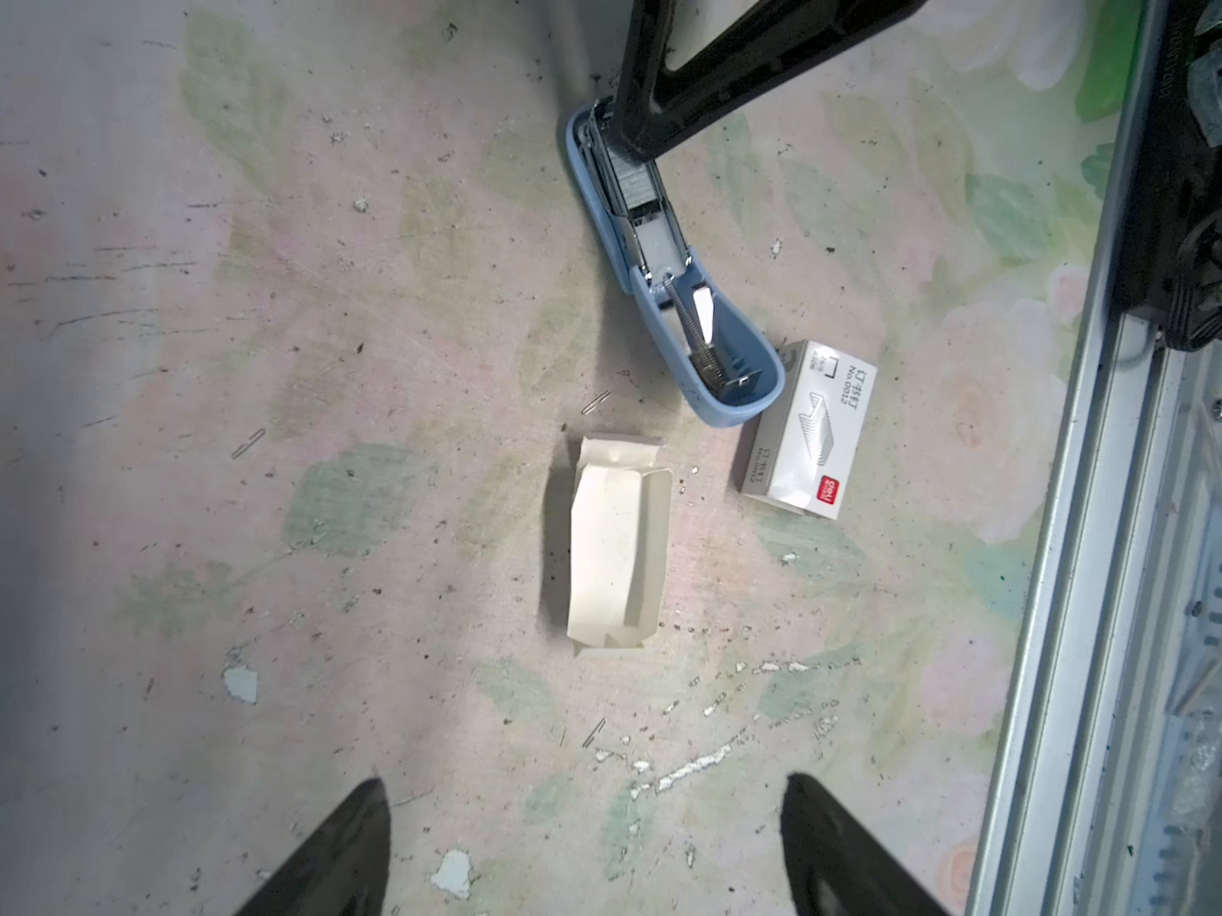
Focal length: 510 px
From where the picture was taken, the cream cardboard tray is about 18.7 cm away.
To grasp the cream cardboard tray, the gripper must open about 3.5 cm.
Measured from the camera, the closer of the white staple box and the metal rail is the white staple box.
Going straight from the metal rail at x=1101, y=557 to the white staple box at x=806, y=430 covers 17.4 cm.
